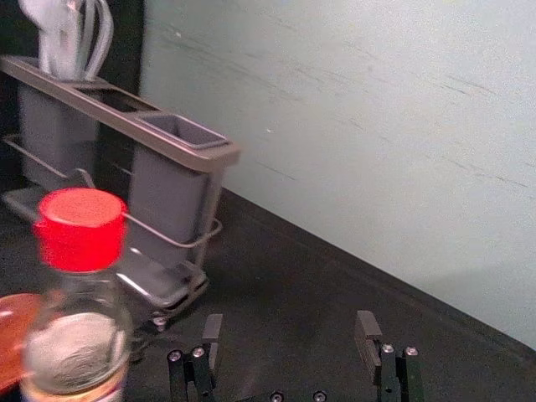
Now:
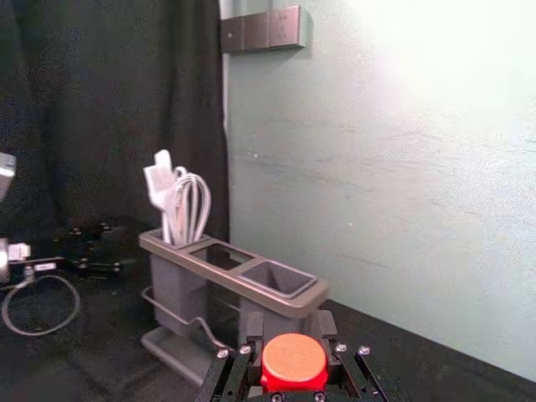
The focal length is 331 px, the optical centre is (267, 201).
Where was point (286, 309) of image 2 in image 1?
[191, 160]
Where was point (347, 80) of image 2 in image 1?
out of view
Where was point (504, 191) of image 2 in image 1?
[416, 121]
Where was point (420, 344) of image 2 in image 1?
[313, 241]
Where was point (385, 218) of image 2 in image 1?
[304, 130]
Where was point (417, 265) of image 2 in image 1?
[323, 181]
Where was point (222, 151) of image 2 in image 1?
[138, 18]
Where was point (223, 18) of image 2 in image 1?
out of view
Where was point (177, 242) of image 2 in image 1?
[60, 75]
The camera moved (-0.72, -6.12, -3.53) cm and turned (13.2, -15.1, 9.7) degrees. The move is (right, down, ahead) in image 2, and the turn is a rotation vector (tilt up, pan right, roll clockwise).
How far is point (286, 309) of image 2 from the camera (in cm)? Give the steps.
Match in image 1: (191, 160)
Lens distortion: small
Without the rotation = (191, 160) rotated by (-13.2, 15.1, -9.7) degrees = (280, 243)
Shift in y = 243 - 309 = -66 px
Pixels from centre = 243 - 201 = 42 px
Depth = (focal length * move down - pixels from centre * move ahead) / shift = (331 * (-6.12) - 42 * (-3.53)) / (-66) = (-2025.72 - (-148.26)) / (-66) = -1877.46 / (-66) = 28.4 cm
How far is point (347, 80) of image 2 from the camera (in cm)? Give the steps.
Match in image 1: out of view, so can't triangulate
Depth ≈ 78.1 cm
